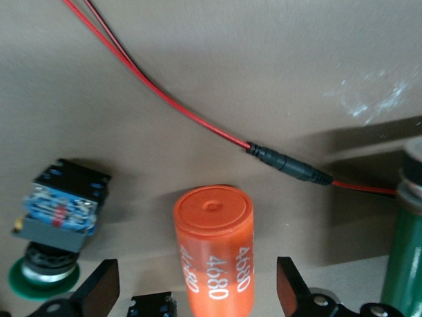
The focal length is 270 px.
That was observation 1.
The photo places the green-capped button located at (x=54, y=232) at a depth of 14.8 centimetres.
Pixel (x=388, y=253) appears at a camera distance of 20.9 centimetres.
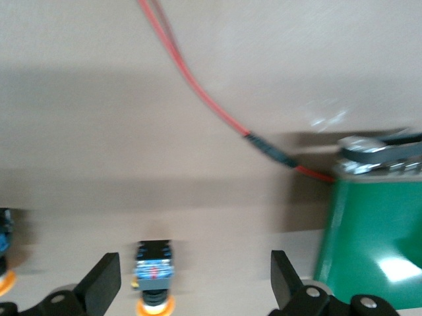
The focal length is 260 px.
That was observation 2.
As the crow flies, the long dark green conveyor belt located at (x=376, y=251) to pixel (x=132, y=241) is 23.1 centimetres.
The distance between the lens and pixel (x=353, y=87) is 23.2 centimetres.
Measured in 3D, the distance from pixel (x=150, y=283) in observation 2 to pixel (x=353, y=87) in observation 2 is 27.0 centimetres.
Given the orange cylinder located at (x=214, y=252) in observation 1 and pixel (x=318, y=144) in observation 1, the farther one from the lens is pixel (x=318, y=144) in observation 1.
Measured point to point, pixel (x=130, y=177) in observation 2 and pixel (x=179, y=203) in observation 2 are 5.4 centimetres apart.
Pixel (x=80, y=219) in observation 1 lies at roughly 14.6 centimetres from the camera.
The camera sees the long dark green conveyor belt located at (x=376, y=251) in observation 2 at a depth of 22.3 centimetres.
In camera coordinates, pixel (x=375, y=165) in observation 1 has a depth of 17.4 centimetres.
